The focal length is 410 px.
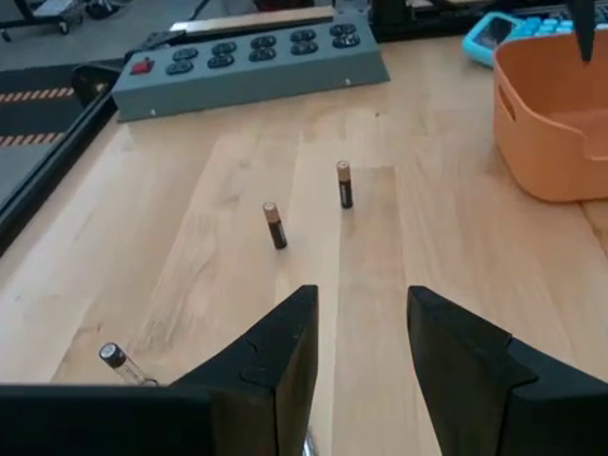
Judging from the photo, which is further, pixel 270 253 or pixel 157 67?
pixel 157 67

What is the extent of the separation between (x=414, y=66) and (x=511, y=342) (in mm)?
499

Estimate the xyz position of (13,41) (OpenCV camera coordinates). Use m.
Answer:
(-2.474, -1.595, 3.672)

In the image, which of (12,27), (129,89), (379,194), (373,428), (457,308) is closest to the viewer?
(457,308)

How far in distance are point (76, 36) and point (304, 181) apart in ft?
13.003

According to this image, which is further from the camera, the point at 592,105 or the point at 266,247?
the point at 592,105

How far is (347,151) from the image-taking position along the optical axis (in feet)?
1.321

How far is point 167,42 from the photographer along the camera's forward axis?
0.641 metres

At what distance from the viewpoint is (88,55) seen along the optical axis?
3172 mm

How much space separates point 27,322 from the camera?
316mm

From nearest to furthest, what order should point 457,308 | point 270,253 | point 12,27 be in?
1. point 457,308
2. point 270,253
3. point 12,27

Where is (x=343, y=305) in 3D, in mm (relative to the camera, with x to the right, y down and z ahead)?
(28, 53, 278)

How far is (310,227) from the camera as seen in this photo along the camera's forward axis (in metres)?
0.337

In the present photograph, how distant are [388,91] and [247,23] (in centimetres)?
31.7

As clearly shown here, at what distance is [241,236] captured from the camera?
34.4cm

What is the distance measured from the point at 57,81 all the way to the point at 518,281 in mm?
3360

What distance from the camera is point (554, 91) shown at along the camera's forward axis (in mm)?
364

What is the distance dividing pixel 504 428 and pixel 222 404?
0.151ft

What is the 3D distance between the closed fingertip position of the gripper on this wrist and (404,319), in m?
0.166

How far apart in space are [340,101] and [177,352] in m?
0.327

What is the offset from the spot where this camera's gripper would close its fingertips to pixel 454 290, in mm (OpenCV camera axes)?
(84, 22, 163)

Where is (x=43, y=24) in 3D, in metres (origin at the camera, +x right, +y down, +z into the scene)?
(-2.220, -1.740, 3.663)

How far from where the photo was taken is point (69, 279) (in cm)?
34.1

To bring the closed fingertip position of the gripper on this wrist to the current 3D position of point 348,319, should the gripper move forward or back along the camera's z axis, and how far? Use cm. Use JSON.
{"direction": "forward", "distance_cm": 16.1}

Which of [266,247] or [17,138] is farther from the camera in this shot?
[17,138]

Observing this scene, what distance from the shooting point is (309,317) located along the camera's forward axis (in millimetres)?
84

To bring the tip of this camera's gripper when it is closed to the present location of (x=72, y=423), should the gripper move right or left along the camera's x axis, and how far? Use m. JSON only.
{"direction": "left", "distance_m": 0.038}
